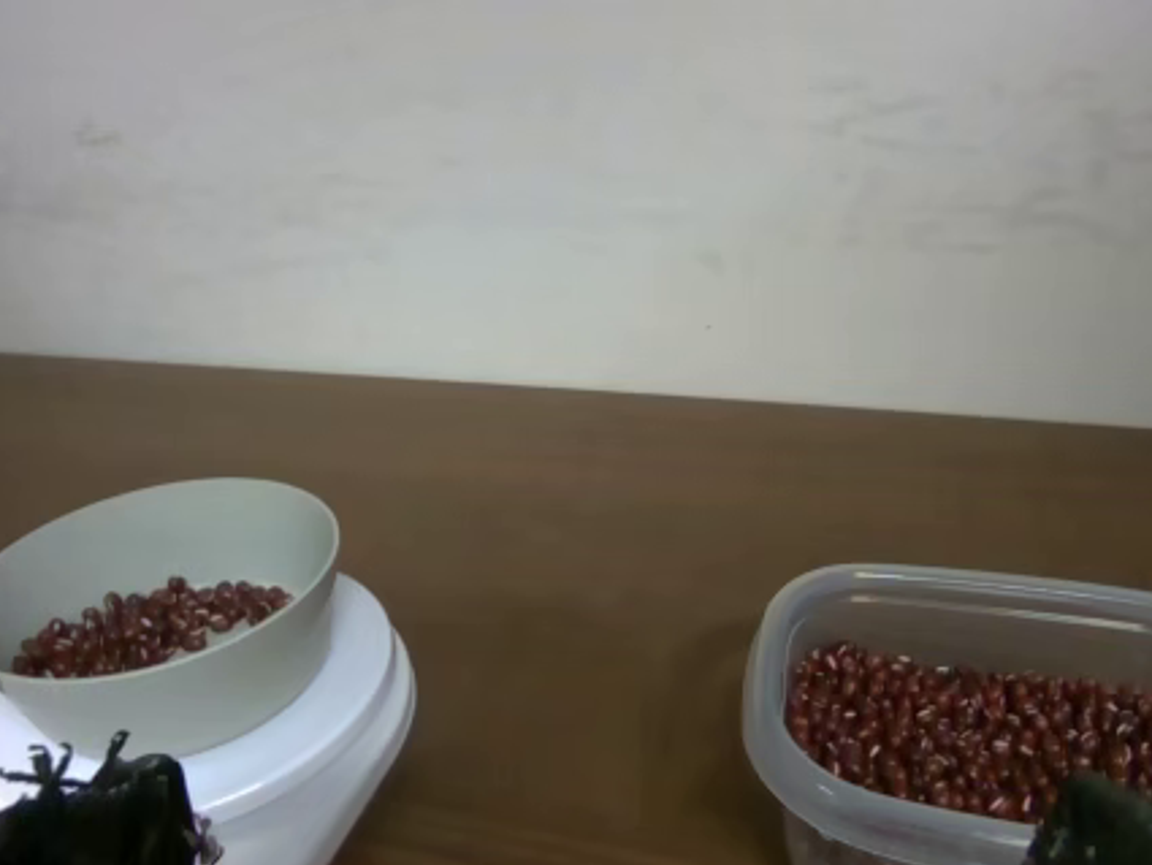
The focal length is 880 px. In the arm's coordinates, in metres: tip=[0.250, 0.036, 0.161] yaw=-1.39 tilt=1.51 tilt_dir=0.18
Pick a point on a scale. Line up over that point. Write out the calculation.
Scale: pixel (283, 785)
Where the gripper would land: below the picture
Gap right in the picture ≈ -0.114 m
Gap up in the picture ≈ 0.133 m
Picture right, in the arm's axes = (cos(yaw), sin(yaw)) = (cos(-1.39), sin(-1.39)) = (0.180, -0.984)
Picture up, in the arm's axes = (-sin(yaw), cos(yaw)) = (0.984, 0.180)
Move = gap right * picture right + gap up * picture up = -0.114 * (0.180, -0.984) + 0.133 * (0.984, 0.180) = (0.110, 0.136) m
Target = tip + move = (0.250, 0.036) + (0.110, 0.136) = (0.360, 0.172) m
Length of the move = sqrt(0.110^2 + 0.136^2) = 0.175 m
Lined up already (within 0.02 m)? 0.175 >= 0.02, so no
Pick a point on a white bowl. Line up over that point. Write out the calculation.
White bowl: pixel (215, 530)
Where the gripper would land: below the picture
Gap right in the picture ≈ -0.167 m
Gap up in the picture ≈ 0.230 m
Picture right, in the arm's axes = (cos(yaw), sin(yaw)) = (cos(-1.39), sin(-1.39)) = (0.180, -0.984)
Picture up, in the arm's axes = (-sin(yaw), cos(yaw)) = (0.984, 0.180)
Move = gap right * picture right + gap up * picture up = -0.167 * (0.180, -0.984) + 0.230 * (0.984, 0.180) = (0.196, 0.206) m
Target = tip + move = (0.250, 0.036) + (0.196, 0.206) = (0.446, 0.242) m
Length of the move = sqrt(0.196^2 + 0.206^2) = 0.284 m
Lined up already (within 0.02 m)? 0.284 >= 0.02, so no
